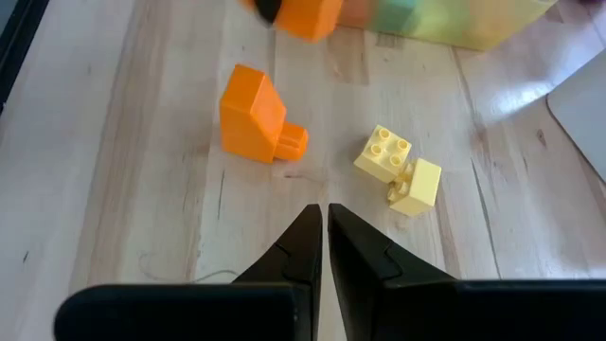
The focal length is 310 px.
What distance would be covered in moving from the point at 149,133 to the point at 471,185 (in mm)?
260

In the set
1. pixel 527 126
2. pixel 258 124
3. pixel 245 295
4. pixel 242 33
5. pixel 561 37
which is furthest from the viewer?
pixel 561 37

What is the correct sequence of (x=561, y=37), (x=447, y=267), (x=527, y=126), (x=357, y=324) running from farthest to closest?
(x=561, y=37) → (x=527, y=126) → (x=447, y=267) → (x=357, y=324)

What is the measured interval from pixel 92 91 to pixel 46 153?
55 mm

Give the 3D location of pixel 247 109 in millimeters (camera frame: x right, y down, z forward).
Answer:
(-31, -34, 177)

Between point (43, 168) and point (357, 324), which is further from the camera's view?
point (43, 168)

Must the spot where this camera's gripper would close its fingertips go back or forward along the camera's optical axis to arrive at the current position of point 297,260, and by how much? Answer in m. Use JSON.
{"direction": "back", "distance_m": 0.043}

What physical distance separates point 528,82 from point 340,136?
0.227 meters

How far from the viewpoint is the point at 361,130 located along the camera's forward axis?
0.259m

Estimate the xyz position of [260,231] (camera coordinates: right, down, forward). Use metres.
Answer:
(-0.028, 0.044, 0.213)

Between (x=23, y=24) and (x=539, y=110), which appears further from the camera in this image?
(x=539, y=110)

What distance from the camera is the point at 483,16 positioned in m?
0.281

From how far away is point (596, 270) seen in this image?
0.818 feet

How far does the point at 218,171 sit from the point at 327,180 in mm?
81

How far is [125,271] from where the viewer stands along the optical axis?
0.188m

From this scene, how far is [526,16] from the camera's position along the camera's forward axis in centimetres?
27.8

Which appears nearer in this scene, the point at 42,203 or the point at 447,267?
the point at 42,203

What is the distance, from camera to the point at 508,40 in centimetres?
34.1

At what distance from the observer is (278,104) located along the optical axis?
0.674ft

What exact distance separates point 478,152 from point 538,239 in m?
0.085

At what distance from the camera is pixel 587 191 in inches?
10.98

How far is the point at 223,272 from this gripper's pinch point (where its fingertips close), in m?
0.118

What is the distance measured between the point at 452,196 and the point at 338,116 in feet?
0.375

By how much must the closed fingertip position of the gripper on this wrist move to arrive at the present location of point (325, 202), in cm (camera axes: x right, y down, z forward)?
(0.7, 0.7, 12.0)

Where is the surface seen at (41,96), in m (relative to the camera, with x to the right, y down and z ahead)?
(-0.187, -0.052, 0.219)

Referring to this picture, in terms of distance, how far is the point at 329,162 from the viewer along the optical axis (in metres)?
0.242

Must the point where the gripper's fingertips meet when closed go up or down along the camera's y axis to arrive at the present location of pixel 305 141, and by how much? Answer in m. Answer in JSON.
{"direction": "up", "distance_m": 0.038}
